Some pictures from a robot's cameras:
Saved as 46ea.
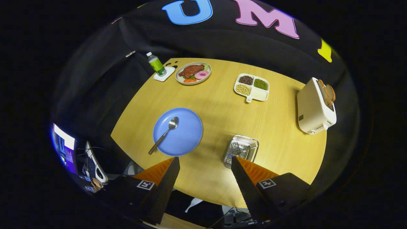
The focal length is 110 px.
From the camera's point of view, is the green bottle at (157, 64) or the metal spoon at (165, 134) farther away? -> green bottle
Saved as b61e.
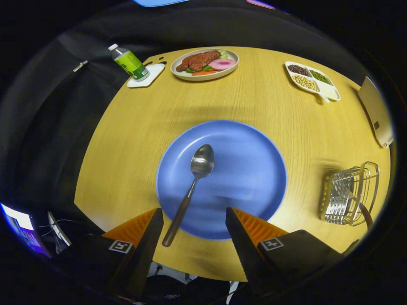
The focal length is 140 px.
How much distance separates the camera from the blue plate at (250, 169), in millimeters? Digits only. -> 204
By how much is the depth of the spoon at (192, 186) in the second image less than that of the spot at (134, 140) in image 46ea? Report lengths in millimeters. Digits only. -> 196
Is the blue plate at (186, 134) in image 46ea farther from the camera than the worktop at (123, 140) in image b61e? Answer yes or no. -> yes
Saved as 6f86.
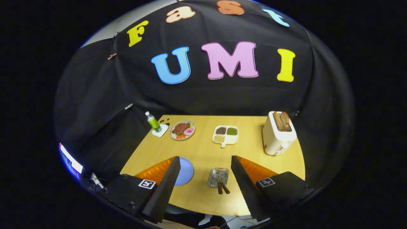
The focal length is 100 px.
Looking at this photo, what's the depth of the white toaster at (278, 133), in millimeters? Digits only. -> 366
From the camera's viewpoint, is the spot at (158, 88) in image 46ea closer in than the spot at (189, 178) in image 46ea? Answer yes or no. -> no
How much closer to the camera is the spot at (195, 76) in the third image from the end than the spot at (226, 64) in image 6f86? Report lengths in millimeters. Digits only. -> 81
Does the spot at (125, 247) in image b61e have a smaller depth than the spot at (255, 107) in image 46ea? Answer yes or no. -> yes
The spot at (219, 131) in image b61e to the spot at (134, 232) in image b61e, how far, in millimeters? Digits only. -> 206
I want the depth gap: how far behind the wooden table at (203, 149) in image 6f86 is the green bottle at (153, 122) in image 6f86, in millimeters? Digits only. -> 140
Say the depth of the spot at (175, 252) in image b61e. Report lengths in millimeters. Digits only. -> 177
